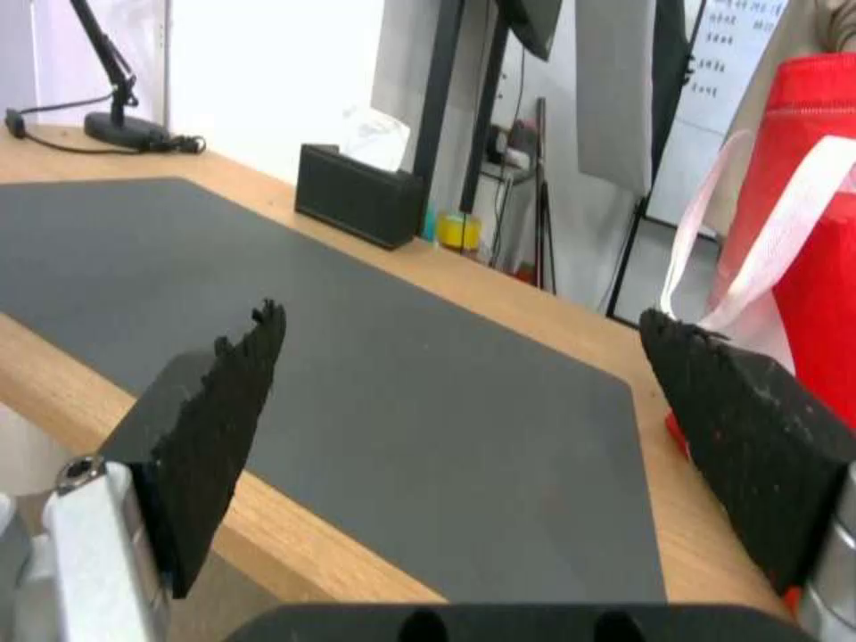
depth of the black tissue box seen at (373, 203) -> ~77 cm
Quick question, how long is the black tissue box seen at (373, 203)? -> ~24 cm
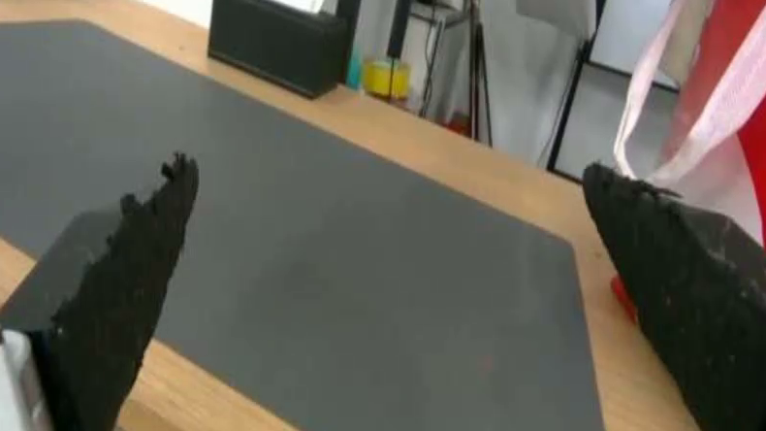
depth of the black tissue box seen at (290, 47) -> ~77 cm
